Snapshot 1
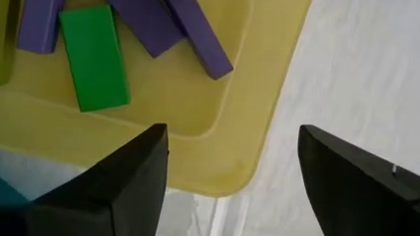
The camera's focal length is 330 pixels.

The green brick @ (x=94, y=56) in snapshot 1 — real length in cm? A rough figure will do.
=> 6
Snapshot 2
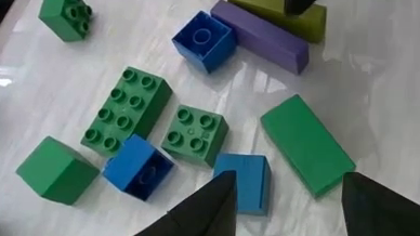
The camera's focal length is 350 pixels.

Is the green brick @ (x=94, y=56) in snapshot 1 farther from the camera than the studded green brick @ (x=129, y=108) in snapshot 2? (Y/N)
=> N.
